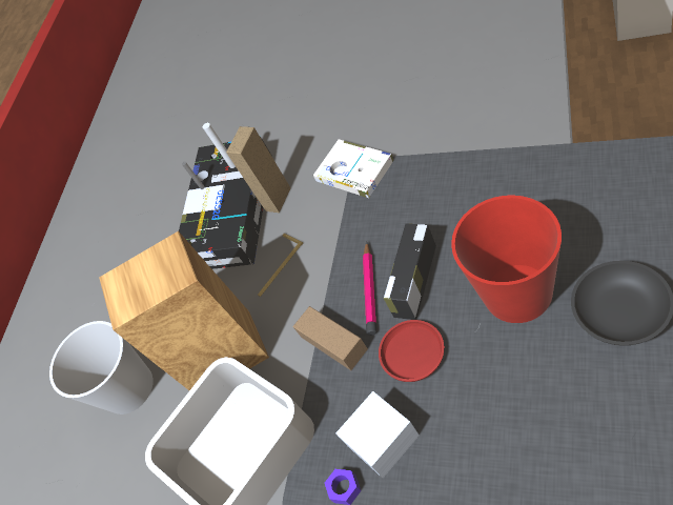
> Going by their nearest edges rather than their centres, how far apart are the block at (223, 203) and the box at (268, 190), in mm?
5
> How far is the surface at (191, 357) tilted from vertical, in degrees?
0
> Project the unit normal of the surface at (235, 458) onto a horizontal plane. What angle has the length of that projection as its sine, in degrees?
0
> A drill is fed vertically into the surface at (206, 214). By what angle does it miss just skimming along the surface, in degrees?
90
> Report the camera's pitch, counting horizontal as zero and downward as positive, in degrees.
52
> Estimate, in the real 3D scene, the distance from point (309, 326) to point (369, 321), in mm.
59
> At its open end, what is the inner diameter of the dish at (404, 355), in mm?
58
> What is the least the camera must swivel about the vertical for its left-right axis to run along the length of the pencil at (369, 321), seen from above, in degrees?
89
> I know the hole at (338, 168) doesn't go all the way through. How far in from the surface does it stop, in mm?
9
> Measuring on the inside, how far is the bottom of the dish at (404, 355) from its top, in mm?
7
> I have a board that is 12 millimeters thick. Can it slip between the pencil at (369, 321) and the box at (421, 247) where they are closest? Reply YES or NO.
YES.
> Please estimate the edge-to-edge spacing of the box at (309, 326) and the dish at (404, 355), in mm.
14
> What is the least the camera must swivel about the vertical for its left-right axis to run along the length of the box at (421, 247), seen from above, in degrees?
72
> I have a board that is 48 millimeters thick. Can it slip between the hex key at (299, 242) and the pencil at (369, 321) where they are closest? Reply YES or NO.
YES.
